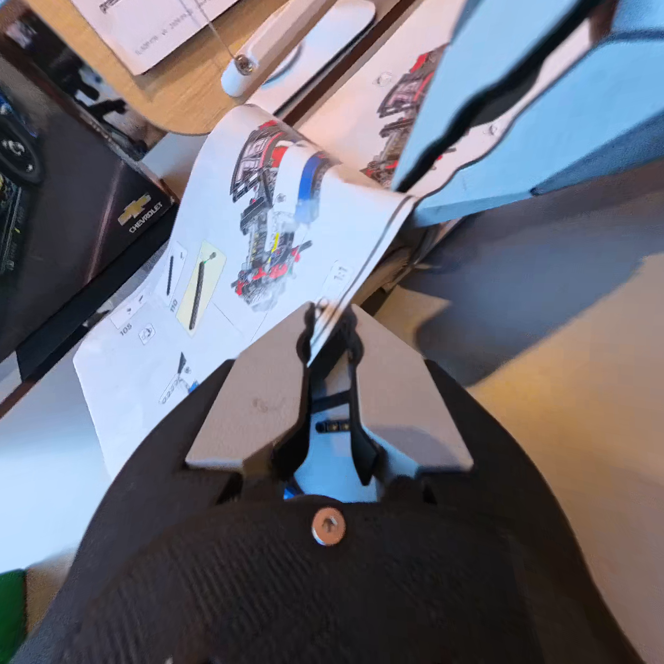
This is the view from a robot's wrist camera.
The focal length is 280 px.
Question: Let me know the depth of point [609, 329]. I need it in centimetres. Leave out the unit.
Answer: 14.7

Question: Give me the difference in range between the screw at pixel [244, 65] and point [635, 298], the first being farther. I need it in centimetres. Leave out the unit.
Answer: 5.8

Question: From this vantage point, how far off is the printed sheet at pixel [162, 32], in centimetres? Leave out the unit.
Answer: 19.0

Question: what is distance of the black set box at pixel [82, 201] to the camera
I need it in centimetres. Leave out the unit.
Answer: 26.2

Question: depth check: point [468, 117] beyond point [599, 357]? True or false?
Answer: false

